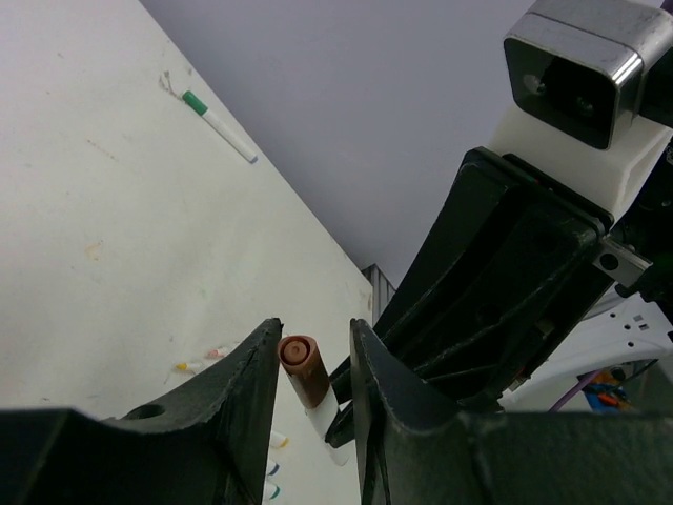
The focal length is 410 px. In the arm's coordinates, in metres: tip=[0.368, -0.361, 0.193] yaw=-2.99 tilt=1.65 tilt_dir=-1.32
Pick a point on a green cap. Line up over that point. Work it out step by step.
Green cap: pixel (190, 99)
Where the gripper would land: (61, 458)
Gap right in the picture ≈ -0.055 m (measured parallel to the ground, though from here the point appears right of the landing spot)
Gap up in the picture ≈ 0.405 m
Picture right, in the arm's axes = (cos(yaw), sin(yaw)) = (cos(-2.99), sin(-2.99)) = (-0.989, -0.151)
Picture up, in the arm's axes = (-sin(yaw), cos(yaw)) = (0.151, -0.989)
Move = gap right × picture right + gap up × picture up = -0.055 × (-0.989, -0.151) + 0.405 × (0.151, -0.989) = (0.116, -0.392) m
New position = tip + move = (0.368, -0.361) + (0.116, -0.392) = (0.484, -0.753) m
Distance to move = √(0.116² + (-0.392)²) = 0.409 m
Lined up before the move (within 0.02 m)? 0.409 ≥ 0.02, so no
